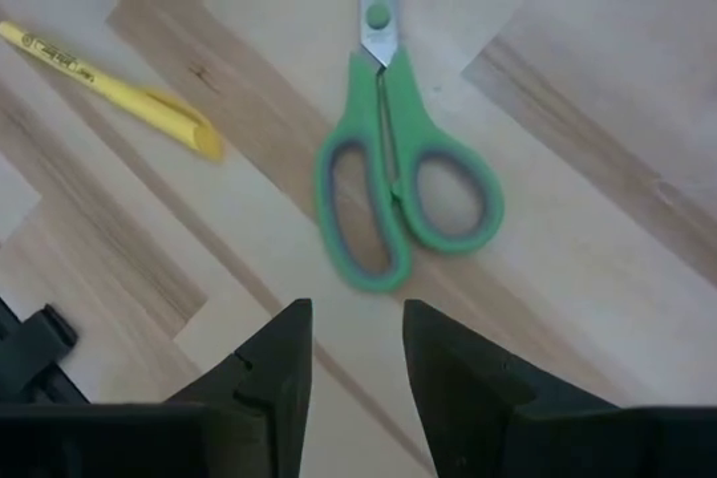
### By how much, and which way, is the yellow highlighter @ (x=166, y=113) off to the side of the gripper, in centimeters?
8 centimeters left, approximately.

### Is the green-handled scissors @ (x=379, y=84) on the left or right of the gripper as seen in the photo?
From what I can see, right.

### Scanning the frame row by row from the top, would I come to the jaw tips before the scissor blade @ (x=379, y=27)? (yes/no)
No.

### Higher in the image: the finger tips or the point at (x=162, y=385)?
In the image, the finger tips appear higher than the point at (x=162, y=385).

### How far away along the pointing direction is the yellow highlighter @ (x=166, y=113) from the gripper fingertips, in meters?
Something like 0.11 meters.

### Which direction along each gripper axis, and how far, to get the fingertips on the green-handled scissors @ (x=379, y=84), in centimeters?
It's 2 centimeters right, 5 centimeters up and 11 centimeters forward.

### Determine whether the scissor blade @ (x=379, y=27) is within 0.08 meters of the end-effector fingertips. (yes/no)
no

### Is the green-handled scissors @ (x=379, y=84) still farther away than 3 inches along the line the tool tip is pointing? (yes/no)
yes

